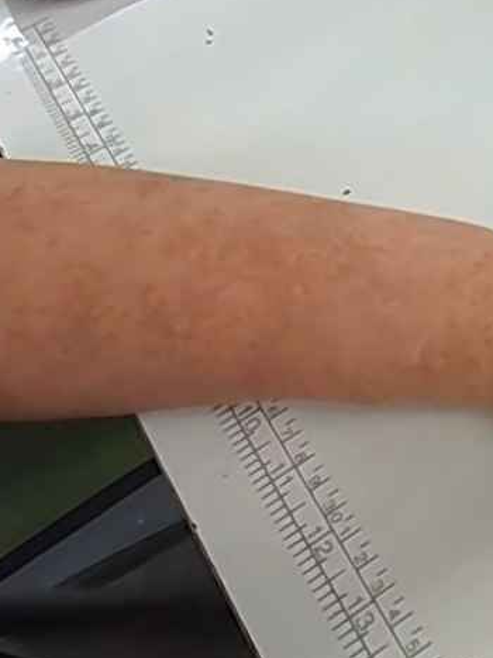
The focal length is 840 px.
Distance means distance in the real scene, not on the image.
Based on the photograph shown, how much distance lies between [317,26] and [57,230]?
0.634 ft

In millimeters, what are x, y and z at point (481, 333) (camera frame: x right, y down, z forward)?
(68, 1, 241)

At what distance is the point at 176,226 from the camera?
0.865 feet

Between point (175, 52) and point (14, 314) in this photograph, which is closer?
point (14, 314)

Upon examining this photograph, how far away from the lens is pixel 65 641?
45.0 cm

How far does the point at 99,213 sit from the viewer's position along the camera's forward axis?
26.6cm

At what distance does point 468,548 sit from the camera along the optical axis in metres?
0.265

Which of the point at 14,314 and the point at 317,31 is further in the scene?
the point at 317,31

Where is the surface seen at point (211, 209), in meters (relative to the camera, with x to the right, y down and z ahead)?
(-0.010, -0.038, 0.266)

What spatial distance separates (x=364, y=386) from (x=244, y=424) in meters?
0.060

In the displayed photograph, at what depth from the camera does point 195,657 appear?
17.61 inches

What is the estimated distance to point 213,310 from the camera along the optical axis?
0.850ft

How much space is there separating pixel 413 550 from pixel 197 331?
0.096m

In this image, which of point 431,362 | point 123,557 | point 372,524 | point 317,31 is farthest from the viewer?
point 123,557

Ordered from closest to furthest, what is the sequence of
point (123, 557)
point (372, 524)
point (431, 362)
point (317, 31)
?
point (431, 362)
point (372, 524)
point (317, 31)
point (123, 557)

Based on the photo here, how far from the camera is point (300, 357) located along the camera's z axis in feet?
0.846

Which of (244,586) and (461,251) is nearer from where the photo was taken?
(461,251)

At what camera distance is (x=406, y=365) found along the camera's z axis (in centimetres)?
25.0

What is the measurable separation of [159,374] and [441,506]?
0.099 m

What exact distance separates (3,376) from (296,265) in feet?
0.319

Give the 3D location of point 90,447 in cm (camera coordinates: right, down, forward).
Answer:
(-11.1, 8.4, 66.0)

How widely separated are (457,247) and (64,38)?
0.260 metres

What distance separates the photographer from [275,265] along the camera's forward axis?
25.6 centimetres
